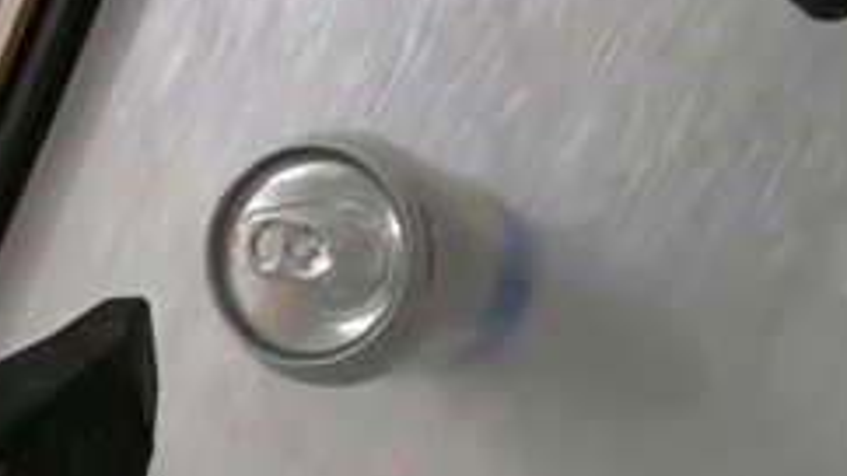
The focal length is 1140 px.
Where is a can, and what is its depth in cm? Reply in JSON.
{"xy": [365, 253], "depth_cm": 27.1}
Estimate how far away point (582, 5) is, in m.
0.389
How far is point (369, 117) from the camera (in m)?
0.405
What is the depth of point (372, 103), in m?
0.406
